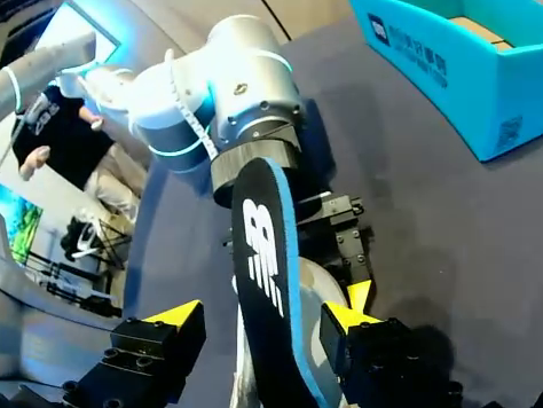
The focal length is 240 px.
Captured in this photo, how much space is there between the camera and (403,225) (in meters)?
0.221

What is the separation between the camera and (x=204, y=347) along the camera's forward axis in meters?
0.265

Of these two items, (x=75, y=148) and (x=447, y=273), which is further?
(x=75, y=148)

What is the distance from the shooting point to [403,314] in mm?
180

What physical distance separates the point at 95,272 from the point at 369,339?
9.447 feet

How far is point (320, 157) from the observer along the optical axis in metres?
0.322

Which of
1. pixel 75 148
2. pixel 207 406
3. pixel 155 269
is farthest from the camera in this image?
pixel 75 148

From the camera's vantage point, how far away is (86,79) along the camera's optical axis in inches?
13.32

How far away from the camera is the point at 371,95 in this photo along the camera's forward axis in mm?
328

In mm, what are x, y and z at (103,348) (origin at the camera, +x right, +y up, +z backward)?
(-517, -443, -509)

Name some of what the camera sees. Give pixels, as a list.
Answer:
- insole [265,266]

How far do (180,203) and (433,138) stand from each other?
1.440ft

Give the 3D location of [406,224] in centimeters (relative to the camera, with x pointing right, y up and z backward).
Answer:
(13.8, -1.9, -22.0)

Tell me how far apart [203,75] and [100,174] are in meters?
1.247

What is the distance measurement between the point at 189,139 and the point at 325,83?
0.272m

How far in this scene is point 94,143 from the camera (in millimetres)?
1075

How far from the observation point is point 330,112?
35.6 centimetres
